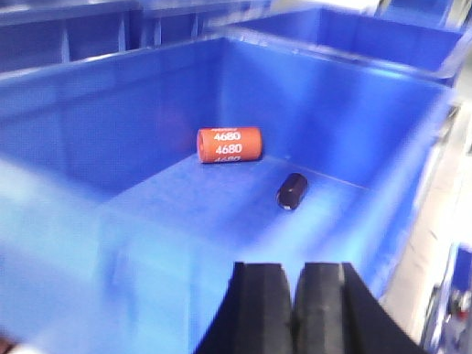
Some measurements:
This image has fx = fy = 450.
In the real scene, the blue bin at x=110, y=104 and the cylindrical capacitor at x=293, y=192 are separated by 9 in, point to point.
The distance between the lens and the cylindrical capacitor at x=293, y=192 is 21 in.
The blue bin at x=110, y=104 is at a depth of 18 in.
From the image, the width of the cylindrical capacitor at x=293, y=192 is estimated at 1 in.
